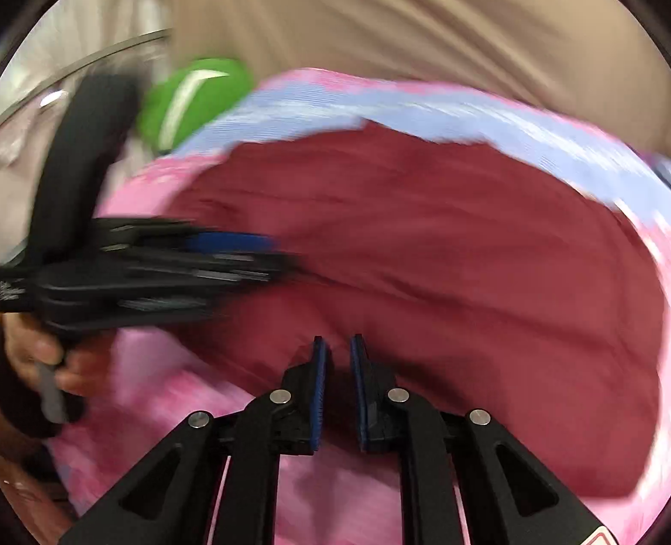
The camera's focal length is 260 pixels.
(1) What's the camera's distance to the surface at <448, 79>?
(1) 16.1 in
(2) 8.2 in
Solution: (1) 16.1 in
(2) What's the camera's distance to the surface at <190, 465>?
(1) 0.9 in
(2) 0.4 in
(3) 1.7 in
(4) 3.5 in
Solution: (3) 1.7 in
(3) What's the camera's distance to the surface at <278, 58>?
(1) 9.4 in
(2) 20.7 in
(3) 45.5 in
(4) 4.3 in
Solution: (2) 20.7 in
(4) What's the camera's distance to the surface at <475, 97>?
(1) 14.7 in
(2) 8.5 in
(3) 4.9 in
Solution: (1) 14.7 in
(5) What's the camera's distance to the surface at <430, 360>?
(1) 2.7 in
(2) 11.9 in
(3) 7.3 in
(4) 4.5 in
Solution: (4) 4.5 in
